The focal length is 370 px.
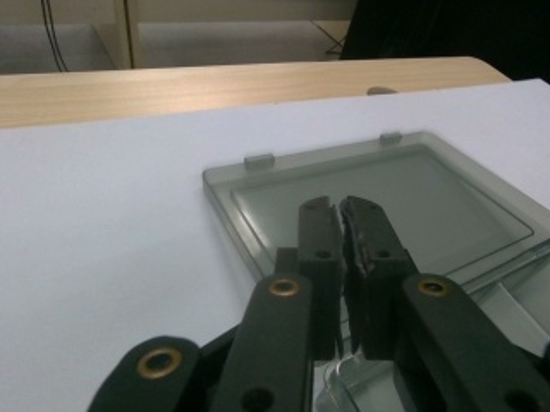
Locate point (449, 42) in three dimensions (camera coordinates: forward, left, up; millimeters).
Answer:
(1079, -525, 494)

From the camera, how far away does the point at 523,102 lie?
1.357ft

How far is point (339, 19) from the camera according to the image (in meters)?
1.61

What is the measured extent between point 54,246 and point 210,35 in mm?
1499

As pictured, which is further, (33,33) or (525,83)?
(33,33)

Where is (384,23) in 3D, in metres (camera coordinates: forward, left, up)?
(1.197, -0.360, 0.603)

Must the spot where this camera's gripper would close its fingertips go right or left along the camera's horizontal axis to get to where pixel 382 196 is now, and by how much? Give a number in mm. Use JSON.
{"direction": "right", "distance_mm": 58}

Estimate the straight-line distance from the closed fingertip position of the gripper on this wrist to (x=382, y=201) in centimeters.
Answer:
15.6

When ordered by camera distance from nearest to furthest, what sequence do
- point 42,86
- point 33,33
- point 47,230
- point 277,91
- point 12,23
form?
point 47,230 → point 42,86 → point 277,91 → point 12,23 → point 33,33

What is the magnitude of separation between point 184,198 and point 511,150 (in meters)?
0.30

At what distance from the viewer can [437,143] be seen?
0.32 metres

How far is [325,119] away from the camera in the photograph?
0.31m

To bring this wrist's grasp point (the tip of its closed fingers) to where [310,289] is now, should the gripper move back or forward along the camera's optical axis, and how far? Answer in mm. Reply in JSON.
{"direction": "back", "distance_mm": 40}

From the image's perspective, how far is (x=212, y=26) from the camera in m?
1.55

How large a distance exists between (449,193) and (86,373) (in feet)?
0.84

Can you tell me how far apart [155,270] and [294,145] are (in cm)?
14.0

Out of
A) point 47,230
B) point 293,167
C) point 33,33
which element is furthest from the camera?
point 33,33

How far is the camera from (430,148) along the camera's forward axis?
0.31 metres

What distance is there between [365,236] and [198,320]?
0.386 feet

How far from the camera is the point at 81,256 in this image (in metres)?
0.19

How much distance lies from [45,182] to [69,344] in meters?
0.10

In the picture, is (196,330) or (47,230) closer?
(196,330)

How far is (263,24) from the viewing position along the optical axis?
1660 mm

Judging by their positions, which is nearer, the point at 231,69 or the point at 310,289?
the point at 310,289

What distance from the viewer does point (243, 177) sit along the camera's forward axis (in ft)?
0.81

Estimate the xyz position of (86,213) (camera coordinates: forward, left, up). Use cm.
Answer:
(20.8, 10.2, -0.4)

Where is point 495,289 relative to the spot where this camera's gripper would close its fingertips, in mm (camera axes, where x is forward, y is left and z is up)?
(59, -88, -33)
